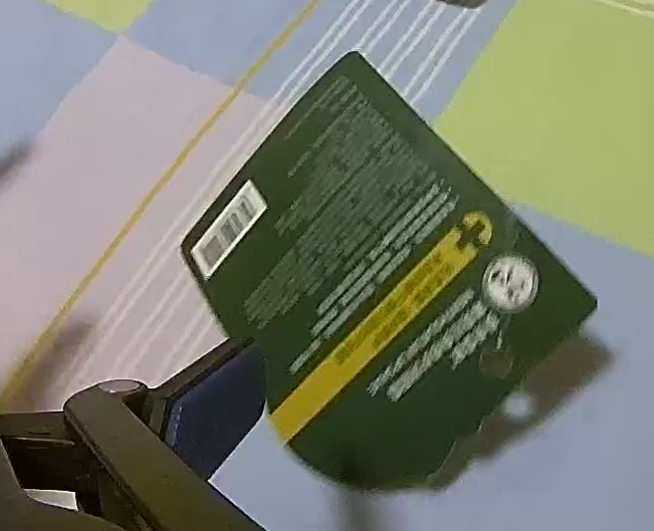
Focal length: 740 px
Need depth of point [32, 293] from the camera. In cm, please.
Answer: approximately 25.2 cm
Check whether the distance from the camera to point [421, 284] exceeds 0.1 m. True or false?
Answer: true
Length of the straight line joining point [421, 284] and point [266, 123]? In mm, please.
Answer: approximately 99 mm
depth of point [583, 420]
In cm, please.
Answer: approximately 19.2 cm
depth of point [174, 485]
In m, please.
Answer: approximately 0.073 m
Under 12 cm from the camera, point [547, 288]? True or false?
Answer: false
